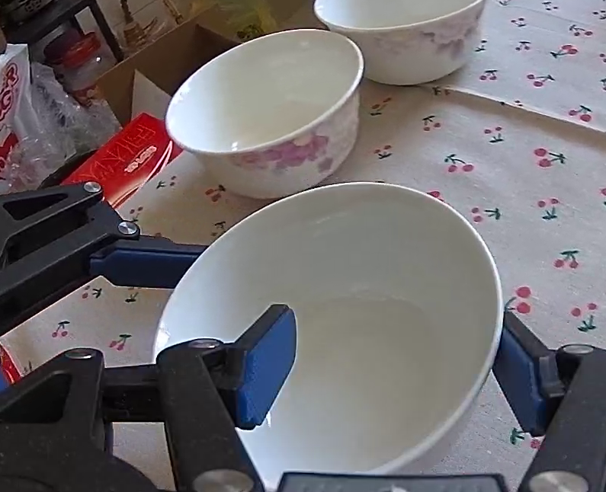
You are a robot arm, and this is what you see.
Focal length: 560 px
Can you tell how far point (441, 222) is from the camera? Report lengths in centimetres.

15.9cm.

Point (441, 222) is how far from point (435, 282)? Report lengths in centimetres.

Around 1.8cm.

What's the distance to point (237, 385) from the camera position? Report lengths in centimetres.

Somewhere near 10.4cm.

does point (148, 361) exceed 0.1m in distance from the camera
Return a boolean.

True

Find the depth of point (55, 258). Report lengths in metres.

About 0.182m from the camera.

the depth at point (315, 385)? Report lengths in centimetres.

Roughly 17.6cm from the viewpoint.

